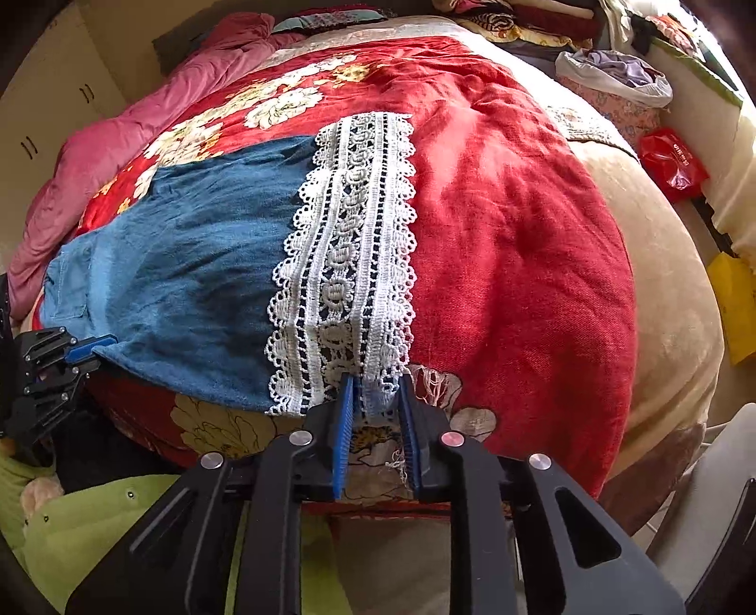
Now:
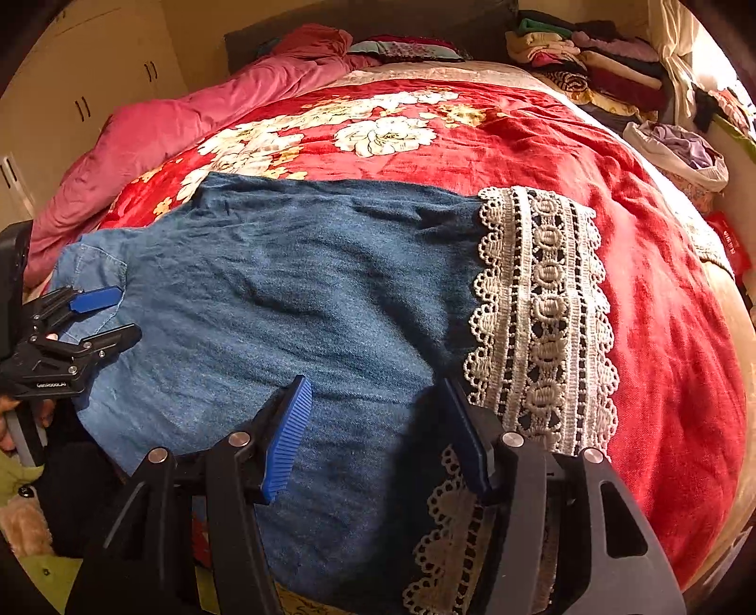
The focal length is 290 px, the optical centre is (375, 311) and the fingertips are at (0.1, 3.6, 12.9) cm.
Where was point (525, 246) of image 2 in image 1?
[342, 146]
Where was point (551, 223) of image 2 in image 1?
[364, 128]
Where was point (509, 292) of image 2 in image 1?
[330, 173]
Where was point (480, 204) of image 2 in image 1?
[317, 134]
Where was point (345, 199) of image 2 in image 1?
[240, 160]
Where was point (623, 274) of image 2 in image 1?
[449, 152]
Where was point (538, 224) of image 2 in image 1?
[355, 132]
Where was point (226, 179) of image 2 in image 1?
[168, 170]
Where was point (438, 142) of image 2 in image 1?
[321, 102]
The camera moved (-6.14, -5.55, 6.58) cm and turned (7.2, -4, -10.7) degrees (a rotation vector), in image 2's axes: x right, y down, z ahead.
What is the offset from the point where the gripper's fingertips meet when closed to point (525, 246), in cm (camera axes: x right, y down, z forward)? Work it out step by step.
Same point in image 1: (342, 146)
Lens distortion: too large to triangulate
Depth by eye: about 12.2 cm
Right of the camera: about 7.1 cm
Down from the camera: about -3.0 cm
Offset = (right, down, depth) - fingertips = (7.1, -3.0, 12.2) - (0.1, 3.6, 12.9) = (7.0, -6.6, -0.7) cm
Between the fingers? no
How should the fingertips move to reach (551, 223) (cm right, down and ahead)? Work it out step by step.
Same point in image 1: (364, 128)
Lens distortion: too large to triangulate
Depth by eye: about 12.2 cm
Right of the camera: about 8.9 cm
Down from the camera: about -4.4 cm
Offset = (right, down, depth) - fingertips = (8.9, -4.4, 12.2) - (0.1, 3.6, 12.9) = (8.8, -8.0, -0.7) cm
Between the fingers? no
